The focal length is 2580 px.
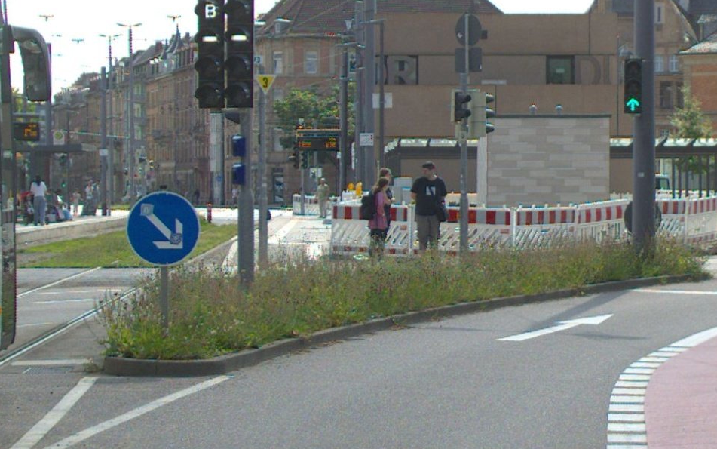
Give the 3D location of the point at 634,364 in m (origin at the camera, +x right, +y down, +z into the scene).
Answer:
(2.39, 1.21, 22.35)

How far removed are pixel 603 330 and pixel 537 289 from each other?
4280mm

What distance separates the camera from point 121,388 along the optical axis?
1895cm

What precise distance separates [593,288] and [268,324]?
484 inches

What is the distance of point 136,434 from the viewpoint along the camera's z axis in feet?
52.9

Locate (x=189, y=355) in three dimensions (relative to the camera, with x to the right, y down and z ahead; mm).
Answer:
(-1337, 1030, 20517)

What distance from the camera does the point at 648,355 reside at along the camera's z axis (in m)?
23.6

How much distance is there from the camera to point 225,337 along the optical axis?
21127 mm

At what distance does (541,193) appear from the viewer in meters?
56.7

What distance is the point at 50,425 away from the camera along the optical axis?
16.5 m

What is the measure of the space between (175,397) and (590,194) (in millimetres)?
38827

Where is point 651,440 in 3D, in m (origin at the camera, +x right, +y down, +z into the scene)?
(1.83, 1.33, 16.07)

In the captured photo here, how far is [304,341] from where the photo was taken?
2283cm

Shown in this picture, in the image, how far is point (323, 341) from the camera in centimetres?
2311

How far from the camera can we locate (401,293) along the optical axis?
27173 mm

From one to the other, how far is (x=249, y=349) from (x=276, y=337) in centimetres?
71
